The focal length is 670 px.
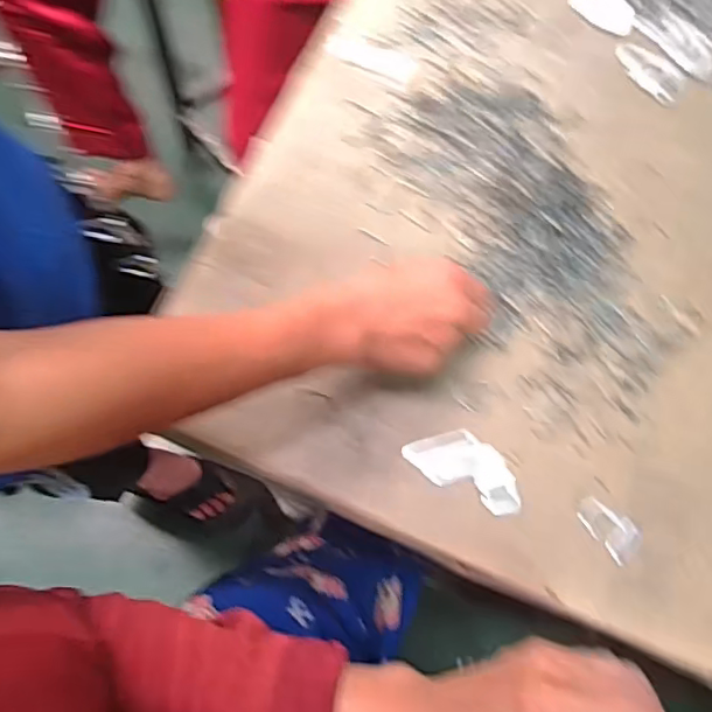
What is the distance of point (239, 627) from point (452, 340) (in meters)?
0.24

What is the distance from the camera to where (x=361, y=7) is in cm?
65.7

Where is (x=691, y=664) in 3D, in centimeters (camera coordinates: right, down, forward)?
(23.9, 22.0, 47.6)

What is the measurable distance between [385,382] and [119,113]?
872 millimetres

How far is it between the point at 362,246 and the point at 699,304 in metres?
0.29

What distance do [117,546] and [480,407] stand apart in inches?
40.64

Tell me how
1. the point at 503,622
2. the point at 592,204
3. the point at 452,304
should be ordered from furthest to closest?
1. the point at 503,622
2. the point at 592,204
3. the point at 452,304

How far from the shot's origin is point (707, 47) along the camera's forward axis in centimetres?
64.1

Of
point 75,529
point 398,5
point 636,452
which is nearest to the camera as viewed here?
point 636,452

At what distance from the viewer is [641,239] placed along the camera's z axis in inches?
22.84

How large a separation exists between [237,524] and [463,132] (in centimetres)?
93.7

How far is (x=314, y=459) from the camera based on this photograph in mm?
522

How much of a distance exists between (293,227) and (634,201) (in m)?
0.30

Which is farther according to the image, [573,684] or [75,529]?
[75,529]

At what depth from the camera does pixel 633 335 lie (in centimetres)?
55.1

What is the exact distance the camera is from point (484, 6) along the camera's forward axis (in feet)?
2.17

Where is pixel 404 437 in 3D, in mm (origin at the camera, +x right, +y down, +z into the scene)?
(37, 63, 517)

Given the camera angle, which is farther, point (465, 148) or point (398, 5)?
point (398, 5)

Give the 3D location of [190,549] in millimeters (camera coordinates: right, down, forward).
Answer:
(-326, 381, 1319)

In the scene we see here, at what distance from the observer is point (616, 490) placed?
511mm

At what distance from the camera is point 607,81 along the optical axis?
63.6 cm

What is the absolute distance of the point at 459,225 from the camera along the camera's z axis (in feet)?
1.89

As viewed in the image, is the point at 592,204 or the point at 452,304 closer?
the point at 452,304
